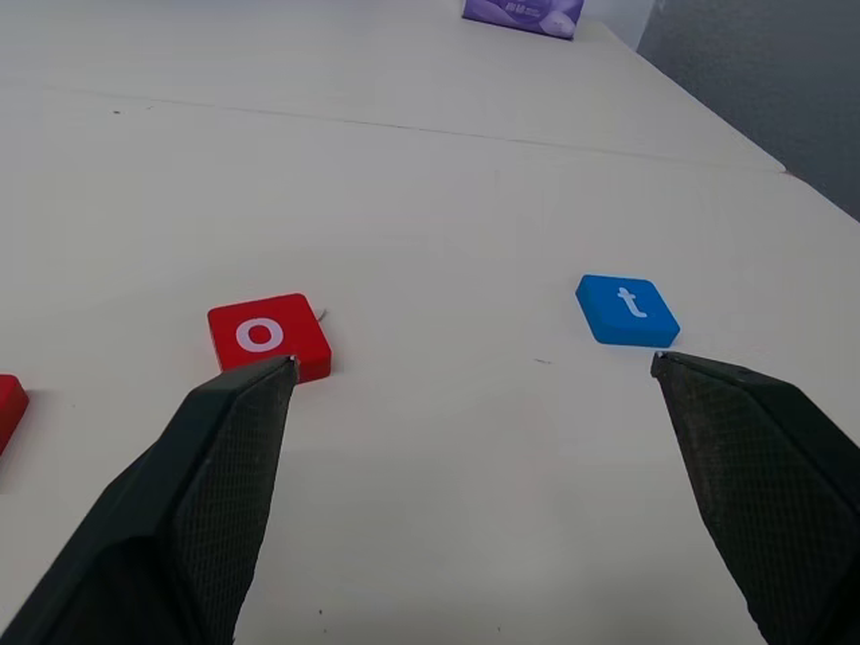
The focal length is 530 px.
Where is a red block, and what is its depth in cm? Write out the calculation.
Pixel: (255, 329)
Edges: (217, 352), (322, 333)
Apparent size = √((322 - 217)² + (352 - 333)²) = 107 px
Real size ≈ 3.3 cm
Depth = focal length × real size / apparent size = 530 × 3.3 / 107 = 16.3 cm
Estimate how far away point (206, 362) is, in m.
0.164
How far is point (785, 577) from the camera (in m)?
0.067
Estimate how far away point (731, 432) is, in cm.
8.0
